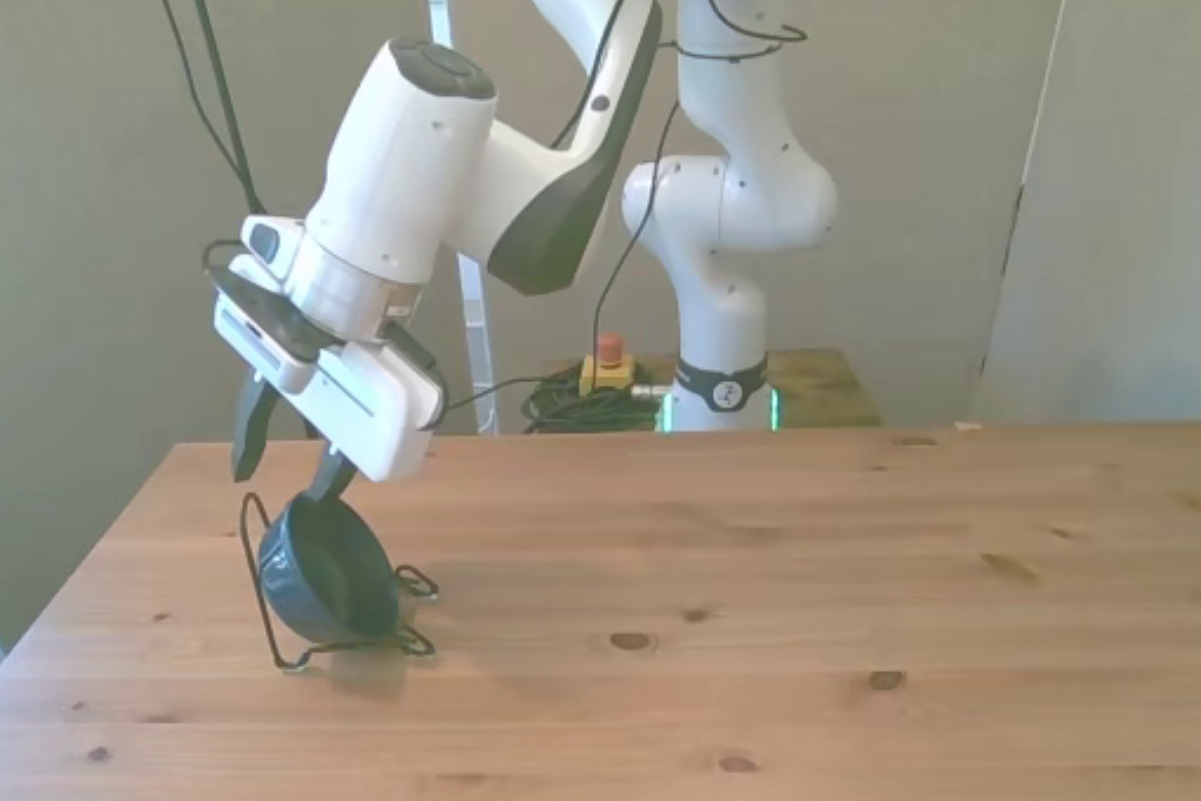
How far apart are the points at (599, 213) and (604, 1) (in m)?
0.167
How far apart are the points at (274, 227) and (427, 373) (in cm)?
14.7
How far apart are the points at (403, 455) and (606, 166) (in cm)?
25.2
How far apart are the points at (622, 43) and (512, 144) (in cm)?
12.7
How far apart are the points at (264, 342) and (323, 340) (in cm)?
7.0
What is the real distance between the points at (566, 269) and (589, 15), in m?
0.201
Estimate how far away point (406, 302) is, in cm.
60.6
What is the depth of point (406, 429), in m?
0.603
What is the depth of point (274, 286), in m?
0.624
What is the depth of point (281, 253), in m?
0.603
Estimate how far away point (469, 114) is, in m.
0.546
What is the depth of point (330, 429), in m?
0.633
